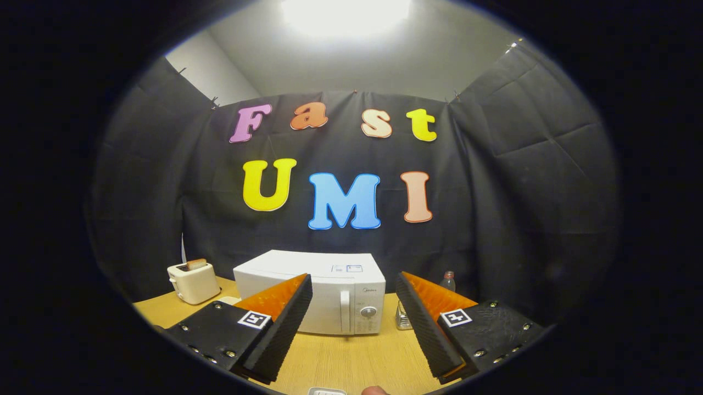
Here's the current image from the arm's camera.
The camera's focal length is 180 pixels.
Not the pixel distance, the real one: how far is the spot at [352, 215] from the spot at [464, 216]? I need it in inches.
22.7
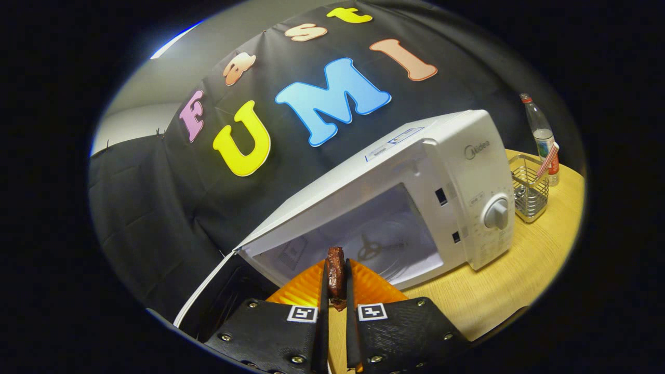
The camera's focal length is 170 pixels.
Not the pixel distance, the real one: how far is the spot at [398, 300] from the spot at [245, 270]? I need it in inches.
9.5
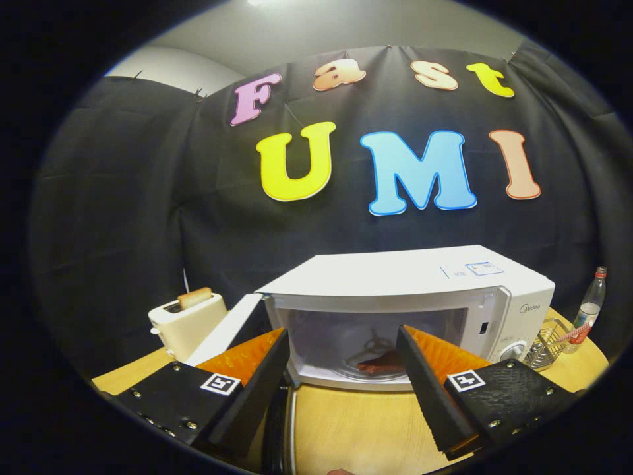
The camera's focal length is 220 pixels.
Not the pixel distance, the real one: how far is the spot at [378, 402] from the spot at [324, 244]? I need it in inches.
21.4
